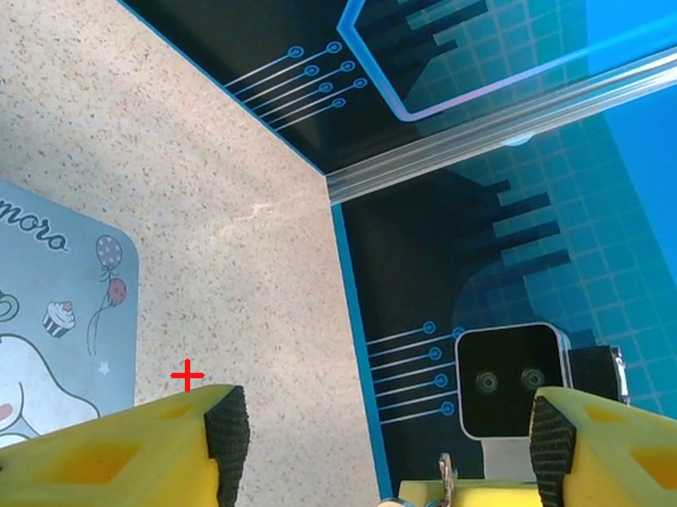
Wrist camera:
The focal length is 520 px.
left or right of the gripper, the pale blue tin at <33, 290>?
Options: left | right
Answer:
left
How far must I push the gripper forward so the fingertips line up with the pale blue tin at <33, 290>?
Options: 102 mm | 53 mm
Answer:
102 mm
